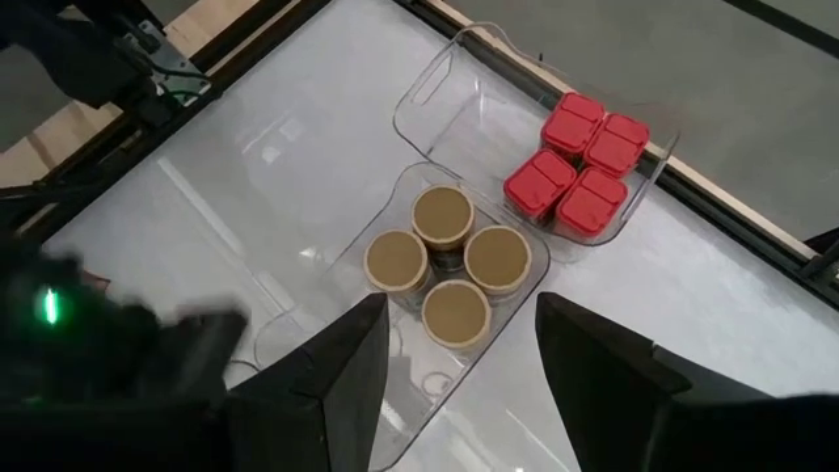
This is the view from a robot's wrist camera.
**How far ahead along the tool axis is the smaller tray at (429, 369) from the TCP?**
0.285 m

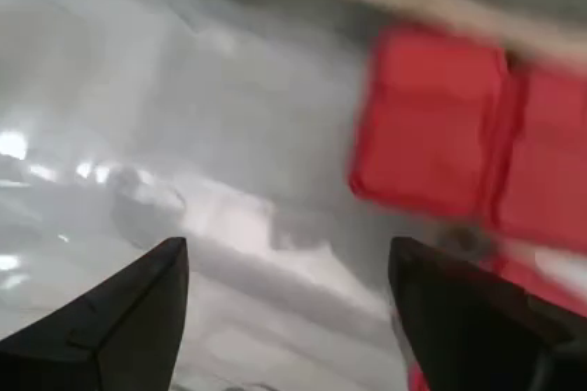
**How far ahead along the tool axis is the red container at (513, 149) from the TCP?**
0.057 m

